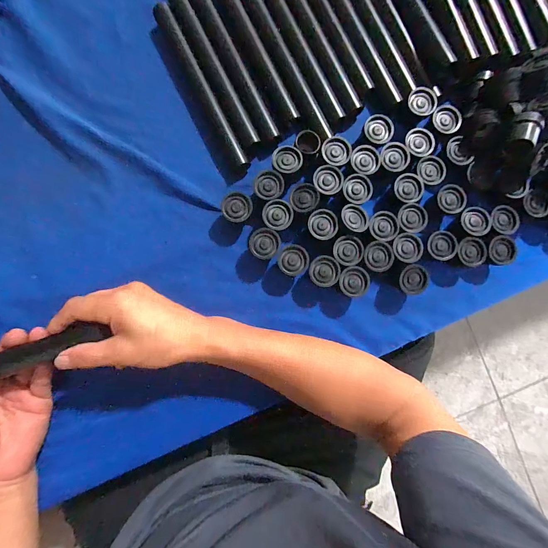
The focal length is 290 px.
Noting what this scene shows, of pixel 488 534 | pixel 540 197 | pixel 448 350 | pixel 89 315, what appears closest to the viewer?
pixel 488 534

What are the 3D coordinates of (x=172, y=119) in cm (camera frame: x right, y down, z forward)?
(-12.5, -19.0, 35.9)

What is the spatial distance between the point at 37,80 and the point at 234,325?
1.209 feet

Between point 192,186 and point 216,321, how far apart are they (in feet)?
0.561

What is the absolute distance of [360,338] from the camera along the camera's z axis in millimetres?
361

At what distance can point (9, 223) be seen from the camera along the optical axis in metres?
0.338

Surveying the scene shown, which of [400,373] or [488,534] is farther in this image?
[400,373]

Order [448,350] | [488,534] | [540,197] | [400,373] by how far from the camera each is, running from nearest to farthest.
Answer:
1. [488,534]
2. [400,373]
3. [540,197]
4. [448,350]

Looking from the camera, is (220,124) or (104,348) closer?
(104,348)

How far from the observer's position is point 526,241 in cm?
37.3

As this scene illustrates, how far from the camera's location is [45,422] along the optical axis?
1.027ft

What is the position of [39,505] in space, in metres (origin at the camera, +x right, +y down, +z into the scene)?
(-0.252, 0.248, 0.314)

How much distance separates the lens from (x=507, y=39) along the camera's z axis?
35.1 centimetres

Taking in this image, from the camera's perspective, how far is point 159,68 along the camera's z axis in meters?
0.365

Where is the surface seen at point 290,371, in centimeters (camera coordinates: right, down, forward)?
(1.6, 9.7, 29.2)

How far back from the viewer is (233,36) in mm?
358

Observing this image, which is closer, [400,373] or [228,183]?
[400,373]

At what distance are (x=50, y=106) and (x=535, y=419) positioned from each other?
5.110 feet

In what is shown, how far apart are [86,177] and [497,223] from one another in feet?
1.622

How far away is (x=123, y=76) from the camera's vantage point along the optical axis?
1.175 ft

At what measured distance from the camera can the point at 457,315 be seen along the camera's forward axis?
36.7 centimetres

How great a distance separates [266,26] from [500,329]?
1206 mm

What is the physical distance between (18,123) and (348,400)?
0.486m
